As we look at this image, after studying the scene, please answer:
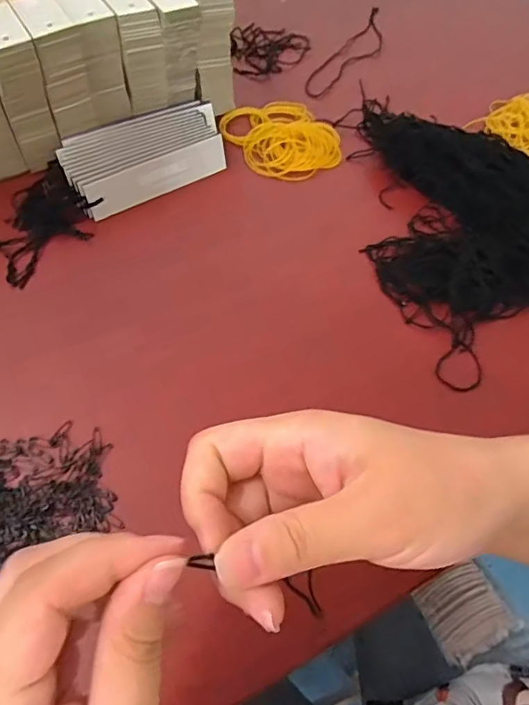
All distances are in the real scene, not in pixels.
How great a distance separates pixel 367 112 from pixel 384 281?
0.222 metres

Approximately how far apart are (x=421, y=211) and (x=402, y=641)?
15.95 inches

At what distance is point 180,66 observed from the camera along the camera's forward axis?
0.457 metres

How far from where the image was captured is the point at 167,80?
46.0 cm

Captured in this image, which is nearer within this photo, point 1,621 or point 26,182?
point 1,621

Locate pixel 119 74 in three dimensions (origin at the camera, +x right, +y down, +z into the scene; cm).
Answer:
(-12.0, -22.9, 43.3)

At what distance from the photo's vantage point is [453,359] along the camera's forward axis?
375 millimetres

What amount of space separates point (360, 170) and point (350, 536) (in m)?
0.393

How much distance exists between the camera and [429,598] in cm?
50.6

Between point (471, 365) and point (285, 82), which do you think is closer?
point (471, 365)

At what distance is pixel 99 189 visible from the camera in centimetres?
42.1

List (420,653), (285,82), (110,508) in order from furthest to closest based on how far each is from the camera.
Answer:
1. (285,82)
2. (420,653)
3. (110,508)

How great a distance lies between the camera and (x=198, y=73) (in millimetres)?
473

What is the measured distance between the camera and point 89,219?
42.8 centimetres

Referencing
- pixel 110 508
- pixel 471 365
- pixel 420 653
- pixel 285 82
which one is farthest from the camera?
pixel 285 82

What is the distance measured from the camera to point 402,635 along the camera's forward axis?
20.16 inches

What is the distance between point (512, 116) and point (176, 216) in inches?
13.63

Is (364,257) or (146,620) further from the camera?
(364,257)

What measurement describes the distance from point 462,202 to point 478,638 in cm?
38.4

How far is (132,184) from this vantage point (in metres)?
0.430

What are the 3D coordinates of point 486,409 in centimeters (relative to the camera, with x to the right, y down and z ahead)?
(17.8, 4.5, 42.1)

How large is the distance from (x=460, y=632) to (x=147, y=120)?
0.538m

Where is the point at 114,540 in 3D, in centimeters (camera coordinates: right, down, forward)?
(-4.5, 5.7, 15.8)
